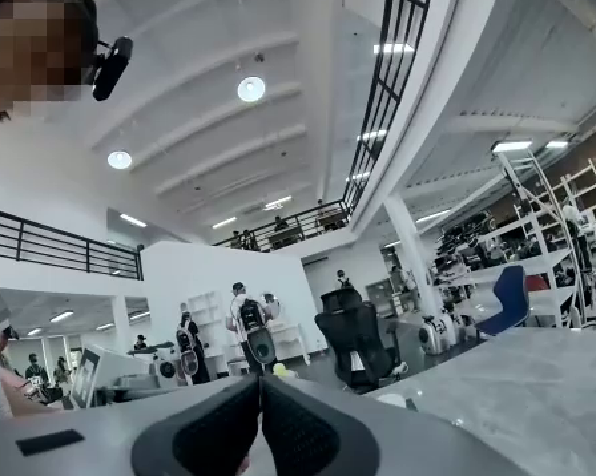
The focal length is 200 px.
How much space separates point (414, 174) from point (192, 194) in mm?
6900

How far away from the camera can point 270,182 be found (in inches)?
314.14

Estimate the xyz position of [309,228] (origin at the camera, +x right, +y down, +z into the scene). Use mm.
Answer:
(344, -303, 6179)

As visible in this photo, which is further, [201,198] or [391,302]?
[201,198]

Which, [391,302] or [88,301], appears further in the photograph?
[391,302]

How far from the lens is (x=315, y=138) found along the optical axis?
20.404 feet

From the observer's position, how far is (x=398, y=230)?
349.2 cm

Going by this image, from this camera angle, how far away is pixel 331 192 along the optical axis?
8.655 metres

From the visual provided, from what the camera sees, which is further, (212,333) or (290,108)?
(290,108)

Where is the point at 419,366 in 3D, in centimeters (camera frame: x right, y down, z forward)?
(156.0, 146.4, 201.8)

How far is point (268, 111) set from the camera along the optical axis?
5441mm

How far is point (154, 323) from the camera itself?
3.694 metres

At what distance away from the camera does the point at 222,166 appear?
6.454 metres

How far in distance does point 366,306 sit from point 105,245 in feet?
17.664

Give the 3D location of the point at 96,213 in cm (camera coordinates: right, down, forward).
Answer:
(-483.9, -87.1, 352.0)

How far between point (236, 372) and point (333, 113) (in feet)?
20.453

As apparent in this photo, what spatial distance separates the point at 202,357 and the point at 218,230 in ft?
20.698

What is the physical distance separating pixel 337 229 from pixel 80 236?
669.7 cm

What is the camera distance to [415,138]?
2336 mm

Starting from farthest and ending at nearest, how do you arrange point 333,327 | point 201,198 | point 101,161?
point 201,198 > point 101,161 > point 333,327

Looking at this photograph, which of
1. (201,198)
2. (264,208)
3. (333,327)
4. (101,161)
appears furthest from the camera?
(264,208)

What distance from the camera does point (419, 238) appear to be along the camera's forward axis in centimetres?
326.9

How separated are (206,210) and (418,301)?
8454 millimetres
